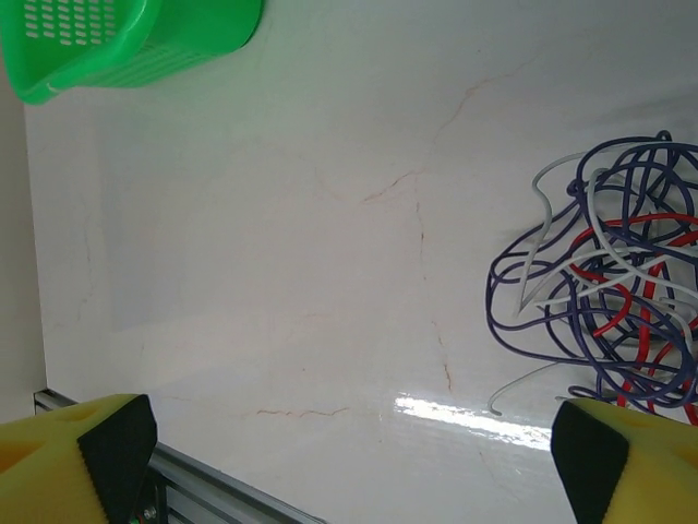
camera proximity pixel (462, 376) vs pixel (570, 498) = pixel (570, 498)
pixel (152, 266) to pixel (283, 281) dist (meters) = 0.189
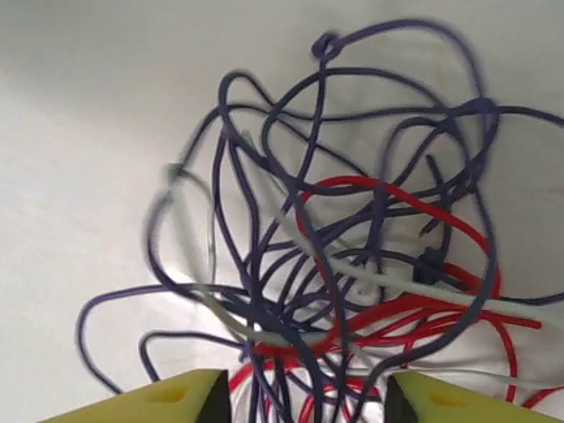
camera proximity pixel (236, 359) vs pixel (69, 378) = pixel (236, 359)
pixel (97, 5) to pixel (322, 163) dist (meters) = 0.090
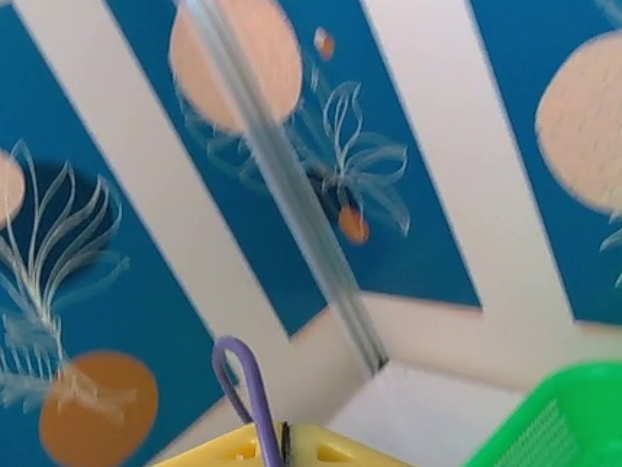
camera proximity pixel (166, 77) vs pixel (599, 402) = pixel (599, 402)
pixel (599, 402) to pixel (486, 16) dist (meters) = 0.430
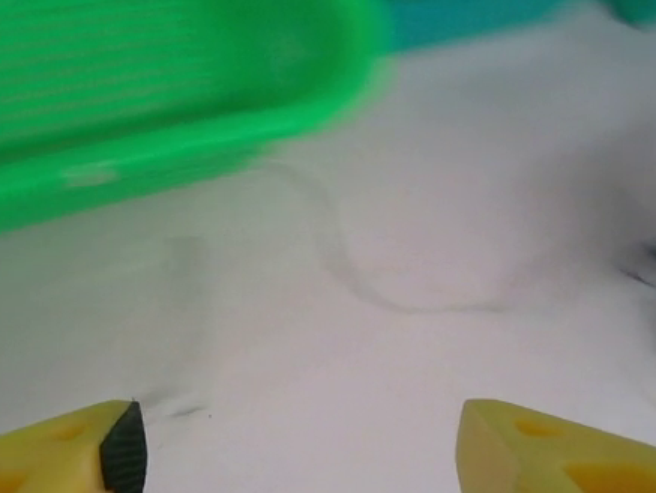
camera proximity pixel (156, 302) vs pixel (617, 474) = pixel (617, 474)
pixel (442, 322) to pixel (156, 302) dist (meters) = 0.151
